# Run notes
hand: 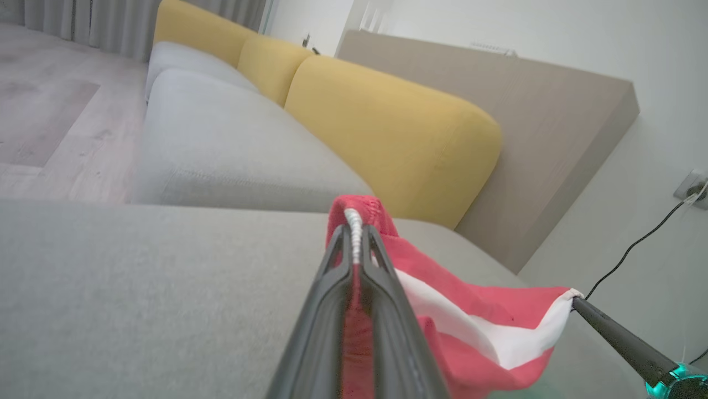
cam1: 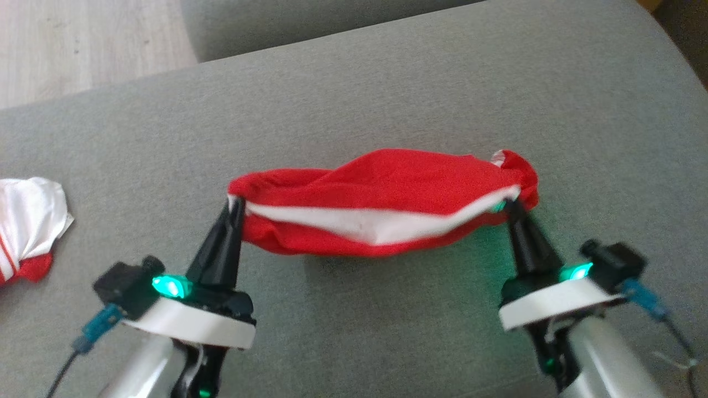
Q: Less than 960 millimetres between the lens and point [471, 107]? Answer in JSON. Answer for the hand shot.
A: {"estimate": true}
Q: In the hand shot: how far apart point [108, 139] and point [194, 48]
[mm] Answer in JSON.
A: {"estimate_mm": 1559}
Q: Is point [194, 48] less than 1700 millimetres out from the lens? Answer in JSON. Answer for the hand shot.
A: {"estimate": false}
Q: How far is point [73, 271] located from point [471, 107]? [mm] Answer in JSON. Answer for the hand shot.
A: {"estimate_mm": 858}
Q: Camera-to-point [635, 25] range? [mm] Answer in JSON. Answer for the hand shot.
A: {"estimate_mm": 826}
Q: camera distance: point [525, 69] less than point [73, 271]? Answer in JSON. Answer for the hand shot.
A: {"estimate": false}
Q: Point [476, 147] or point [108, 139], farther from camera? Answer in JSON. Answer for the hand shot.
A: {"estimate": "point [108, 139]"}
